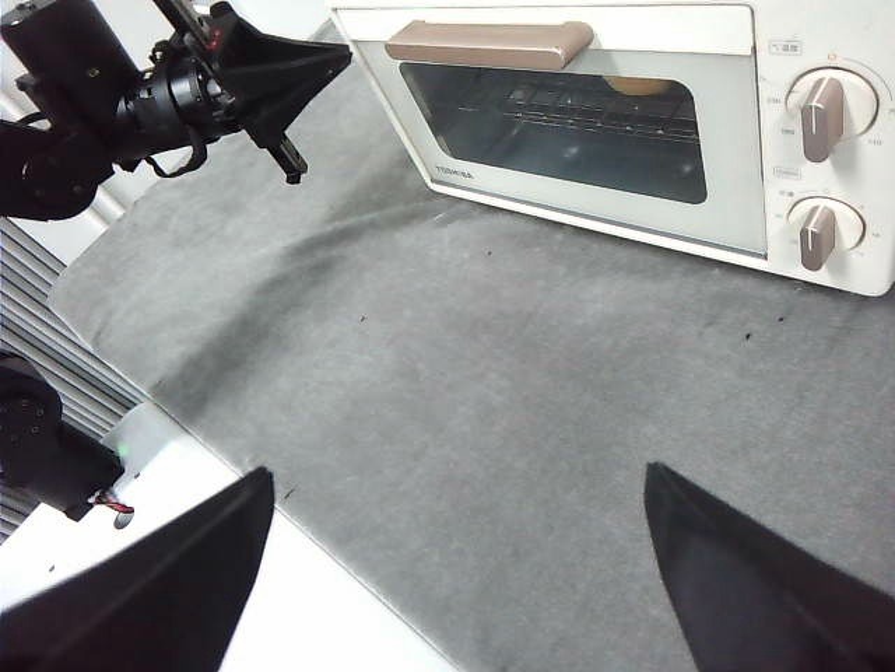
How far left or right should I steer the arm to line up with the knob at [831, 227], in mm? right: 187
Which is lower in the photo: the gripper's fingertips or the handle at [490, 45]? The gripper's fingertips
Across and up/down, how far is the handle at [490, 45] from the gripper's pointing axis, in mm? right: 17 and up: 94
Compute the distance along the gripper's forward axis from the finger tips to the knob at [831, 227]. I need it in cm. 21.2
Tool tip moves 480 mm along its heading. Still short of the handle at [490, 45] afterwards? No
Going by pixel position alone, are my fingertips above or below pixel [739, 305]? Below
